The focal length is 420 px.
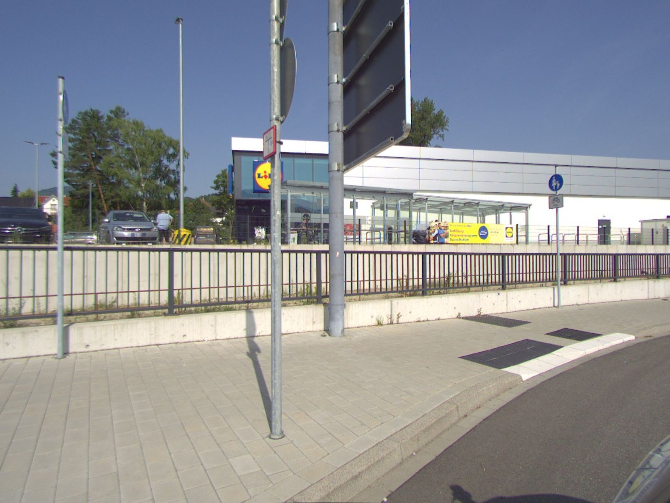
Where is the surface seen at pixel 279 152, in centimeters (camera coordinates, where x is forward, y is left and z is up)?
(308, 41, 71)

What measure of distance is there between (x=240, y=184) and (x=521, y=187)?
2060 cm

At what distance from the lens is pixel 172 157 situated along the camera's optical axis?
75.1m

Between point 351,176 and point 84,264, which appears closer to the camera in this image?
point 84,264

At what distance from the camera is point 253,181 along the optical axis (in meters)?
26.6

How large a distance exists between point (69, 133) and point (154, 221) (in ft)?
31.1

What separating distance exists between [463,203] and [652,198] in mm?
19101

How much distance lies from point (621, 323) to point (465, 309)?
2.87 meters

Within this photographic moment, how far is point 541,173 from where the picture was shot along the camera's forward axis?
31601 mm

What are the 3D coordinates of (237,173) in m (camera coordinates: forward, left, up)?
(26.74, 6.31, 4.83)

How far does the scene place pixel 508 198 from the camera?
102 ft

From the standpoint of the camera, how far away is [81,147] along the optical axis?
2703 inches

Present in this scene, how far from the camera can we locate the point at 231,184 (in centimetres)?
2795

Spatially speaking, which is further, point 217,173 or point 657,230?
point 217,173

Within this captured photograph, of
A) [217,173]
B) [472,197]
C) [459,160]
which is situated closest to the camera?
[472,197]

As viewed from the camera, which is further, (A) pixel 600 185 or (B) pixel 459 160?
(A) pixel 600 185

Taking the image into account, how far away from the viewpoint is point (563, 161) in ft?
105

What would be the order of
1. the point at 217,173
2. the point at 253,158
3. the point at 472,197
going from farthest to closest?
the point at 217,173
the point at 253,158
the point at 472,197

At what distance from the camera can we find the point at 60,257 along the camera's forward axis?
1268 centimetres

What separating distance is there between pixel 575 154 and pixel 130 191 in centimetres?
6525

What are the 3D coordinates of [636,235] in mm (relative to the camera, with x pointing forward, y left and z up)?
(33759, -24191, 1210)

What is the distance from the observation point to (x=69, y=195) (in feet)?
227

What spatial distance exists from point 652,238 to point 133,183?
67998 mm
